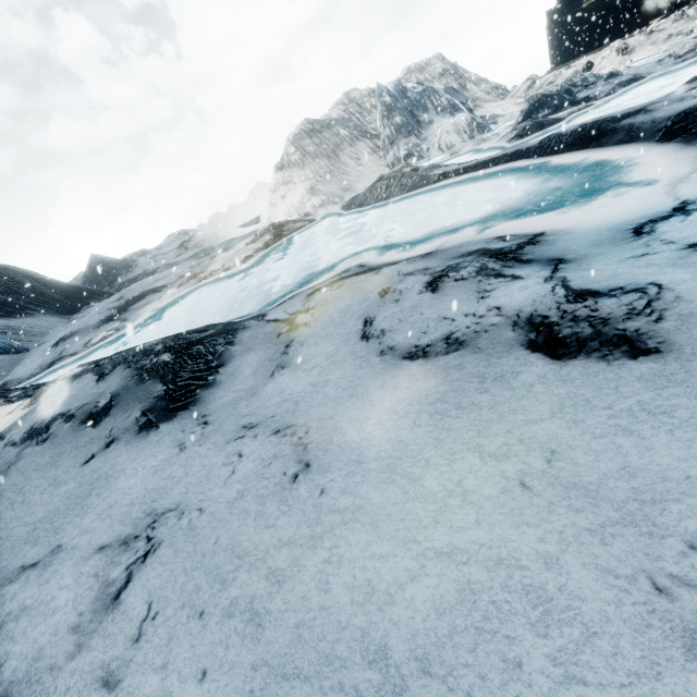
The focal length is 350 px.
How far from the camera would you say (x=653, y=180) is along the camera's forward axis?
5801mm

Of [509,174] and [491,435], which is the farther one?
[509,174]

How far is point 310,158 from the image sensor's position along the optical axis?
2302 centimetres

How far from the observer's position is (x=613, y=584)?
1.66m

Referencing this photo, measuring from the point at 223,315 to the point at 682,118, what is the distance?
11.8m

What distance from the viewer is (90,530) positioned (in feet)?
11.3

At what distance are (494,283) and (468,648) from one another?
345cm

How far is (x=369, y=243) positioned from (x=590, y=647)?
10.4 meters

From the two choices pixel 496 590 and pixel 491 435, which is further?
pixel 491 435

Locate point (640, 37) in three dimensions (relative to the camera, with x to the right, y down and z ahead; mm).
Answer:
(16585, -17635, 19766)

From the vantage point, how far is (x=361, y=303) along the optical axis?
5.63m

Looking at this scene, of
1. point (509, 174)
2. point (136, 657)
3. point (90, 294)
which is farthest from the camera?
point (90, 294)

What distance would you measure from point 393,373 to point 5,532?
4791mm

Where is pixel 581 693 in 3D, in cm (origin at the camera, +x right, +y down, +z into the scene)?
(96, 142, 143)

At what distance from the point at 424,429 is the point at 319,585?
54.6 inches

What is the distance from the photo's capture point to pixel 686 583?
5.12 ft

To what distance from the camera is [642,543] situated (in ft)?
5.69

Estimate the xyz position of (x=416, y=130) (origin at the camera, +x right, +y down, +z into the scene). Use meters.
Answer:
(4.47, -14.35, 22.91)

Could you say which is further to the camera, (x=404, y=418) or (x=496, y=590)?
(x=404, y=418)

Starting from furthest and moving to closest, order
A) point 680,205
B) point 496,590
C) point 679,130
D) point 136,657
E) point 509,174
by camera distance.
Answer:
1. point 509,174
2. point 679,130
3. point 680,205
4. point 136,657
5. point 496,590

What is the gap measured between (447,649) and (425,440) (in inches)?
54.0

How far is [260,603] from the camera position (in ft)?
7.38

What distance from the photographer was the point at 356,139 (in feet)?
81.0
